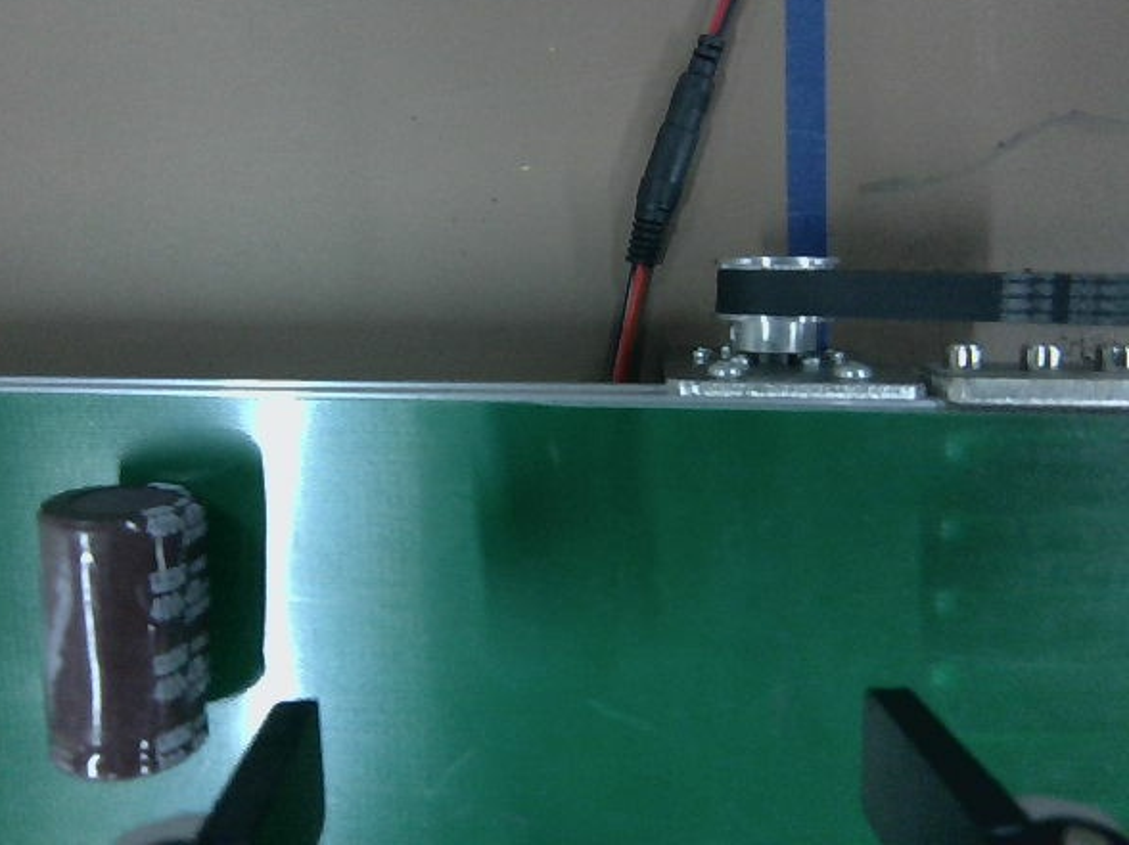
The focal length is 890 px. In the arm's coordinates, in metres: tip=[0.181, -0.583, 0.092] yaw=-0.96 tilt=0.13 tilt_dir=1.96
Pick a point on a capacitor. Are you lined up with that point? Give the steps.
Capacitor: pixel (125, 568)
Where the gripper would land: (594, 655)
Offset right in the picture ≈ -0.090 m
Offset up in the picture ≈ 0.024 m
Picture right, in the arm's axes = (cos(yaw), sin(yaw)) = (cos(-0.96), sin(-0.96)) = (0.574, -0.819)
Picture up, in the arm's axes = (-sin(yaw), cos(yaw)) = (0.819, 0.574)
Move = offset right × picture right + offset up × picture up = -0.090 × (0.574, -0.819) + 0.024 × (0.819, 0.574) = (-0.032, 0.087) m
New position = tip + move = (0.181, -0.583) + (-0.032, 0.087) = (0.149, -0.496) m
Length of the move = √((-0.032)² + 0.087²) = 0.093 m
Lined up (within 0.02 m)? 0.093 ≥ 0.02, so no
